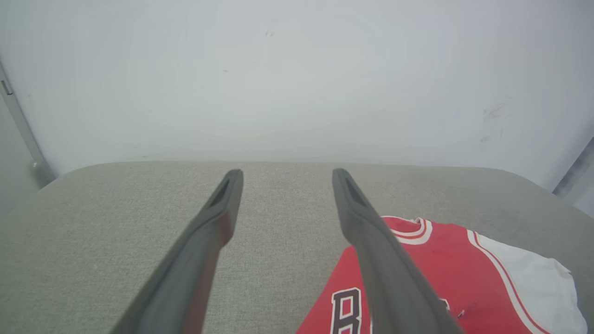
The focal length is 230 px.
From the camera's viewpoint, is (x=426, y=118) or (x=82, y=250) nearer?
(x=82, y=250)

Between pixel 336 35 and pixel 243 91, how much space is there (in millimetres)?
276

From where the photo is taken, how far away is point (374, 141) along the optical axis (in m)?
0.71

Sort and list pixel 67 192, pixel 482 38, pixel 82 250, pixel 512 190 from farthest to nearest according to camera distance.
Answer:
pixel 482 38
pixel 512 190
pixel 67 192
pixel 82 250

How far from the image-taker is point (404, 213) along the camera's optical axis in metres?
0.37

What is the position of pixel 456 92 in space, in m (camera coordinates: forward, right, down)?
(0.662, 0.487, -0.202)

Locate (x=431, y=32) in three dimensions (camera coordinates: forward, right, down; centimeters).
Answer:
(57.7, 36.2, -33.5)

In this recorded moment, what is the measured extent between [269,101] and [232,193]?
1.847ft

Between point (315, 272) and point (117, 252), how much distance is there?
0.24 meters

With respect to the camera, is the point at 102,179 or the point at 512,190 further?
the point at 512,190

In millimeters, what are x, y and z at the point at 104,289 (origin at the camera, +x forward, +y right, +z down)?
(228, -200, 137)

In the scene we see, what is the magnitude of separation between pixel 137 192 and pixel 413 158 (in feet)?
2.53

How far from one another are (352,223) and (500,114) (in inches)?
36.54

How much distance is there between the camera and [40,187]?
625mm

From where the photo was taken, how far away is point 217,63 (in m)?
0.56

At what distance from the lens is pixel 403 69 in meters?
0.61

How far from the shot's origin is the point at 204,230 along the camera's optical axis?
0.236ft

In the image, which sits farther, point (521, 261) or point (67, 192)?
point (67, 192)

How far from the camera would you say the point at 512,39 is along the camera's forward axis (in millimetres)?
601

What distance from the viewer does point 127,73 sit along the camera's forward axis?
1.817 feet

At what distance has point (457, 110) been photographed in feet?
2.26

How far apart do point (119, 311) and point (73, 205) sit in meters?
0.22

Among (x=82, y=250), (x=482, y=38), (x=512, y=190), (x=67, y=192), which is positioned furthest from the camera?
(x=482, y=38)
